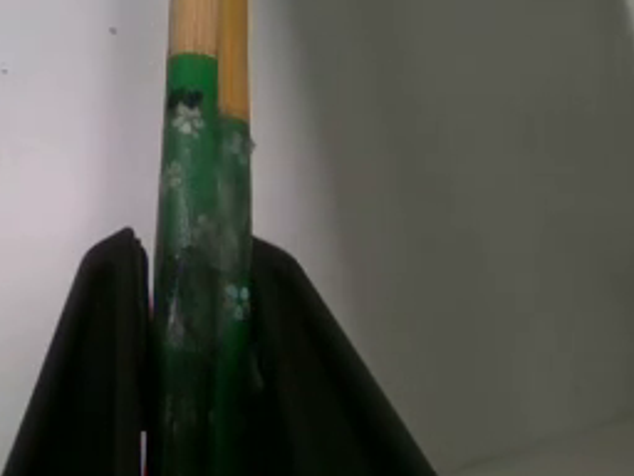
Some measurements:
How far off is point (617, 343) from whoever took this picture in inches? Roughly is fine. Answer in JSON.
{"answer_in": 13}

Which is further off, point (335, 107) or point (80, 73)? Answer in JSON.
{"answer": "point (335, 107)"}

I'm checking: point (533, 78) further than 17 in from the camera? Answer in JSON.
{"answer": false}

Does point (476, 65) sit beyond the 5 in mark from the camera? Answer in JSON.
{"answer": true}

i need the depth for point (404, 345)
In inches, please. Roughly is fine. Answer in JSON.
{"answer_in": 12}

What's the depth to point (585, 316) in inches? Roughly is fine. Answer in JSON.
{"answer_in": 13}

